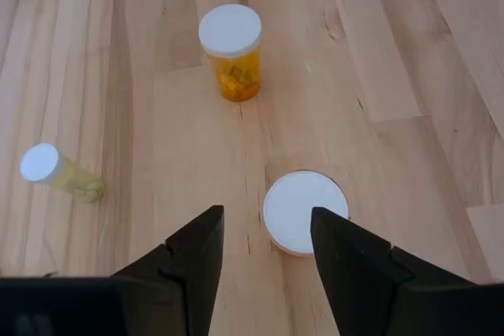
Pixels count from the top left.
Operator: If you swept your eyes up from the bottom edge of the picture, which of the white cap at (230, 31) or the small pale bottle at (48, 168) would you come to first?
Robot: the small pale bottle
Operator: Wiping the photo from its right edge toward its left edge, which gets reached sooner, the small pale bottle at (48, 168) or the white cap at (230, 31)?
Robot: the white cap
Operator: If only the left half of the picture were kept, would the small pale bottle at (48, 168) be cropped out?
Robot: no
